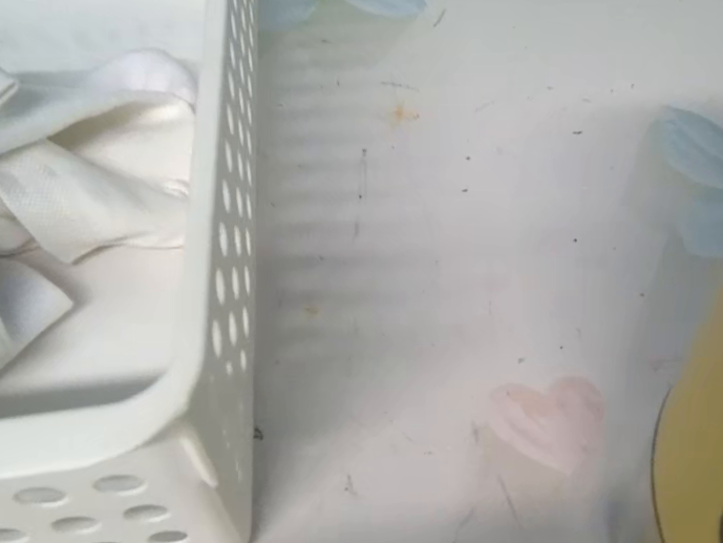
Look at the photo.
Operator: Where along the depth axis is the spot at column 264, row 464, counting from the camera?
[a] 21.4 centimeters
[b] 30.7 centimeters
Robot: a
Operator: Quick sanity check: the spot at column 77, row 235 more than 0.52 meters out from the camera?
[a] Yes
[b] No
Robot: b
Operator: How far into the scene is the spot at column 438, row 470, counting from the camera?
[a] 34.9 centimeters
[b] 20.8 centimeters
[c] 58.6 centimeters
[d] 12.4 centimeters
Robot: b
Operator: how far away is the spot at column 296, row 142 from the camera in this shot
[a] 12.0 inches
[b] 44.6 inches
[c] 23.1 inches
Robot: a
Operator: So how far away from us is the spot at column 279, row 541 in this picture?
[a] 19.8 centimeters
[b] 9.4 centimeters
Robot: a
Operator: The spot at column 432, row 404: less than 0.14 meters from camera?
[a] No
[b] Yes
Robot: a
